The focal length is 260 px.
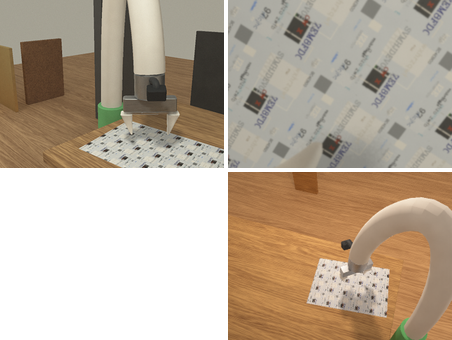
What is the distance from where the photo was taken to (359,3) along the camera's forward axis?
0.146 metres

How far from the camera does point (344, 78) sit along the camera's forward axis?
0.161 metres

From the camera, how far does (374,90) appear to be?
15.9 cm

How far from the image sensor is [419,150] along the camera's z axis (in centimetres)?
16.5

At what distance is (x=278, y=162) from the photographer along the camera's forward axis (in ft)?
0.619

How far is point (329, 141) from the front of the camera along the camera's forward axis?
17.6 centimetres

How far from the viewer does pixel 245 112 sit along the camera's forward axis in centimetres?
18.2

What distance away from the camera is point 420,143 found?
163mm

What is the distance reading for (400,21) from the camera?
0.144 meters

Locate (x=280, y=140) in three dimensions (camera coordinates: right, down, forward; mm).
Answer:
(-37, 36, 183)

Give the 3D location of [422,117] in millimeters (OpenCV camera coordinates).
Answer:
(50, 21, 158)
